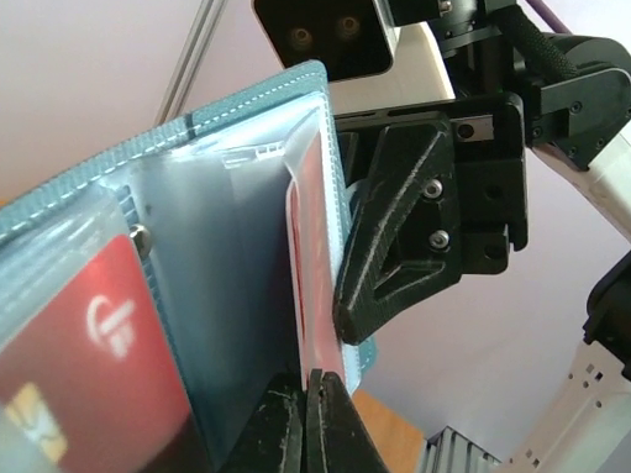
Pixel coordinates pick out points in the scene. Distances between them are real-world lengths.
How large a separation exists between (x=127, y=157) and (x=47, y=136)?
2.418 ft

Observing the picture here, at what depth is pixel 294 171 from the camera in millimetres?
99

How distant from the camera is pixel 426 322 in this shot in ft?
2.675

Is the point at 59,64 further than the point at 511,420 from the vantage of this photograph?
No

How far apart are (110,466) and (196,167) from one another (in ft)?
0.175

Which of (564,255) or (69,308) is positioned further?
(564,255)

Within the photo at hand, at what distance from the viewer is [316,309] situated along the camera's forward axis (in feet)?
0.370

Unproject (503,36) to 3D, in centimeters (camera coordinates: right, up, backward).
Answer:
(9.5, 10.1, -24.3)

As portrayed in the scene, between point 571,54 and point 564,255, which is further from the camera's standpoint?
point 564,255

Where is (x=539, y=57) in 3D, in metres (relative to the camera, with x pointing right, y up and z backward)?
(0.110, 0.088, -0.237)

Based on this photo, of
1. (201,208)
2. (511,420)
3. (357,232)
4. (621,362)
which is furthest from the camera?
(511,420)

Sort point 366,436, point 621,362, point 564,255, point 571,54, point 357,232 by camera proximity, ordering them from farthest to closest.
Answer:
point 564,255 > point 621,362 > point 571,54 > point 357,232 > point 366,436

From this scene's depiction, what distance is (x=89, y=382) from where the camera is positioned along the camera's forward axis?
74mm

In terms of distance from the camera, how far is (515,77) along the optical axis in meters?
0.246

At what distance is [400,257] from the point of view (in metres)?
0.187

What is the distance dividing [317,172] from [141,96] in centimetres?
81.2

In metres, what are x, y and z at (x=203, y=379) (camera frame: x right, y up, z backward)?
(-0.023, -0.029, -0.098)

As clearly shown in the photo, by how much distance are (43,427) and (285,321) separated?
5.0 cm

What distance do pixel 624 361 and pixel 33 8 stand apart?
0.735 metres

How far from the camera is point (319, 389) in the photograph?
8.5 cm

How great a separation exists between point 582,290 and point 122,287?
30.88 inches

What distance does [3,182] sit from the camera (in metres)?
0.676

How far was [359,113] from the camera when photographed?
0.197 metres
